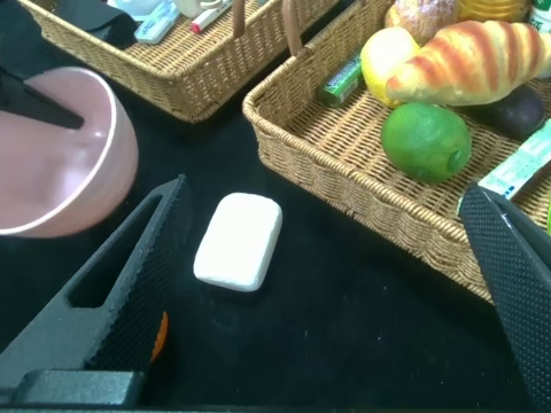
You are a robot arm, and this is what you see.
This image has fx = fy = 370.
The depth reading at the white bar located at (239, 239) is 32 cm.
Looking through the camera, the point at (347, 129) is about 39 cm away.
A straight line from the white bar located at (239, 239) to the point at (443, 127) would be 19 cm long.
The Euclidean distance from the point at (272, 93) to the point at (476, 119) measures 20 cm.
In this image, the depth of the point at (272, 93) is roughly 36 cm.
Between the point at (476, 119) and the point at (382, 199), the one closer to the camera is the point at (382, 199).
